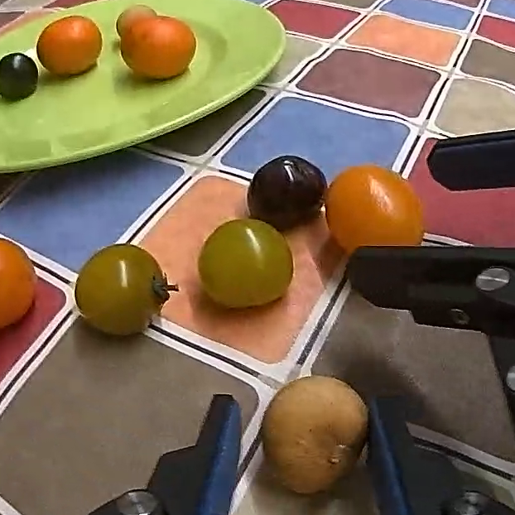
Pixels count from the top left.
Which fits the blank to make this false, farther from or closer to: 'the brown round fruit at [315, 421] is ___ the camera than the small dark fruit at [288, 190]'?
1. closer to 2. farther from

2

Cropping away the upper part of the picture bit by bit, which of the brown round fruit at [315, 421] or the small dark fruit at [288, 190] is the last to remain?
1. the small dark fruit 2. the brown round fruit

2

